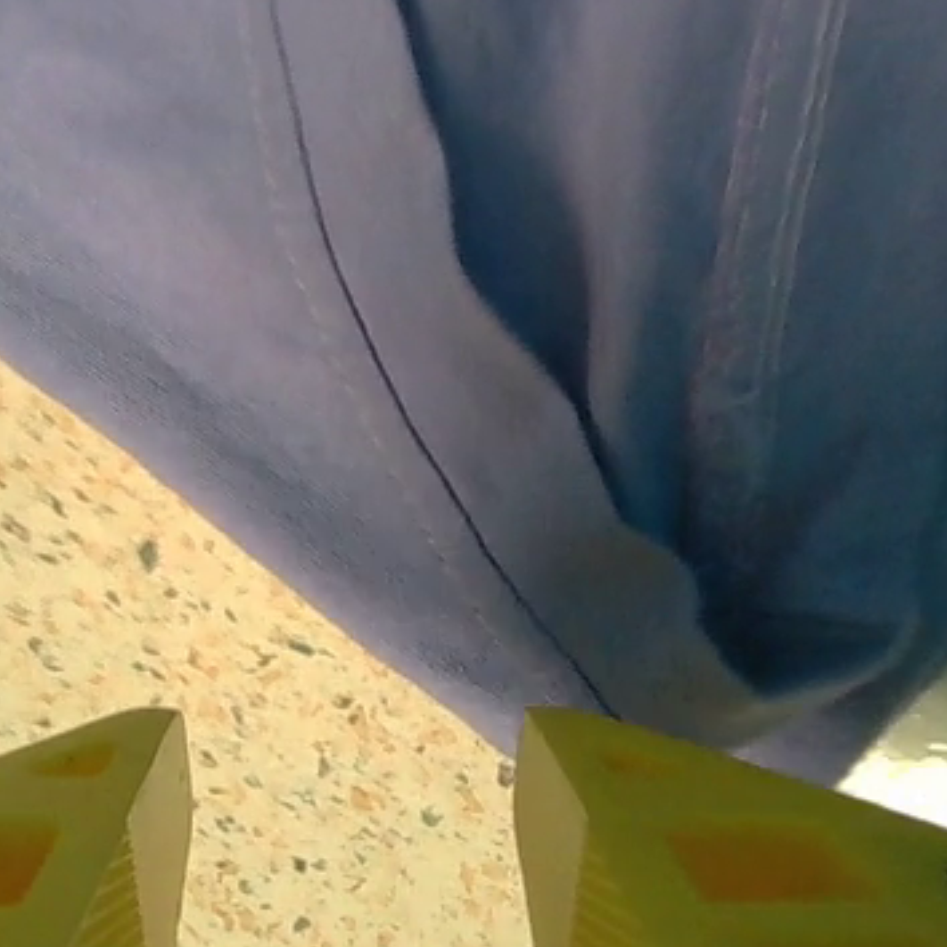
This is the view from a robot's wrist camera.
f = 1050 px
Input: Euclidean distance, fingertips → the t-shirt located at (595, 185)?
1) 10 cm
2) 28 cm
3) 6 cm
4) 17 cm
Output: 3)
